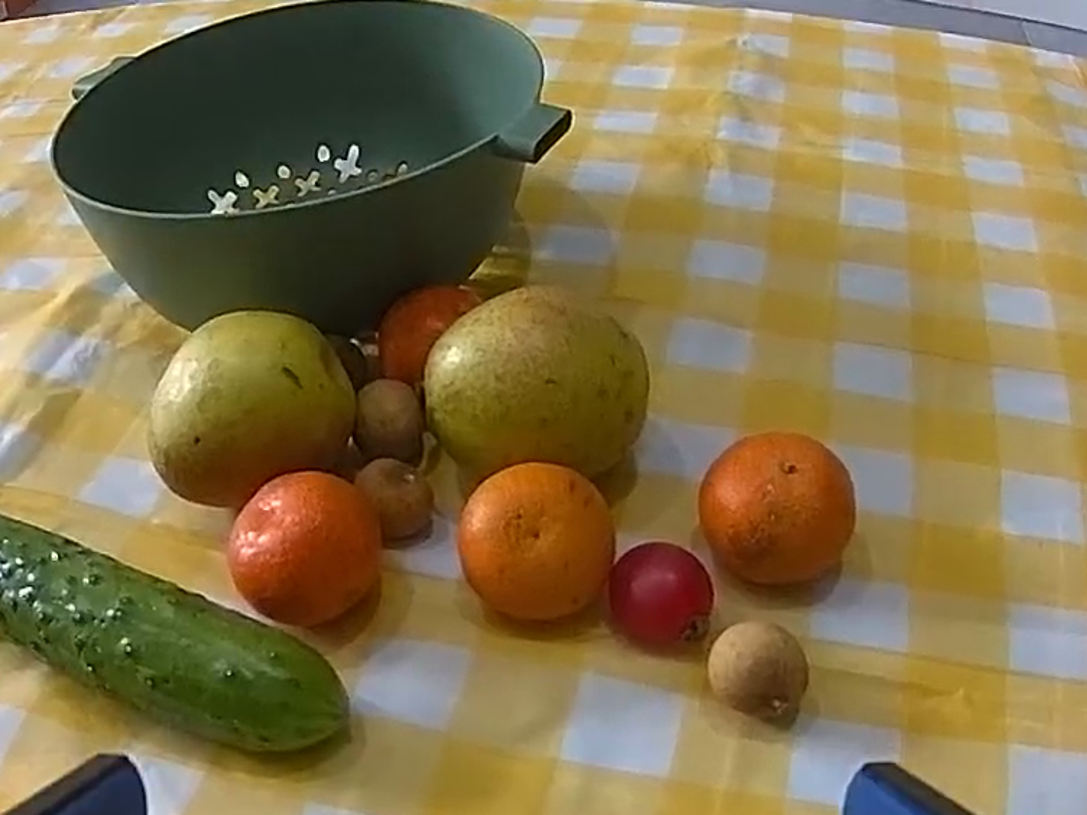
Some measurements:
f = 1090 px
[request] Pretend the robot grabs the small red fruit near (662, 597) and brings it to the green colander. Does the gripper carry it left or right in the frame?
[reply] left
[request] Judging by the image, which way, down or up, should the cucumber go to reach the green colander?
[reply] up
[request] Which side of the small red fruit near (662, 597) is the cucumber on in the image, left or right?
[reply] left
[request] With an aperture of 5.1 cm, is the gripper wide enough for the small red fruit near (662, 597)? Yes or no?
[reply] Yes
